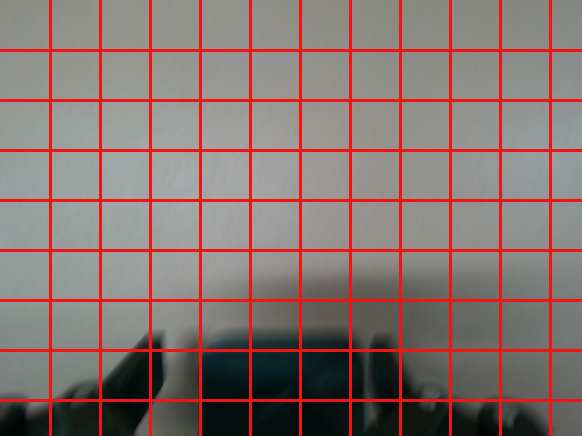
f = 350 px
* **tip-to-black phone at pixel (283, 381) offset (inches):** right by 0.2, down by 0.3, back by 0.5
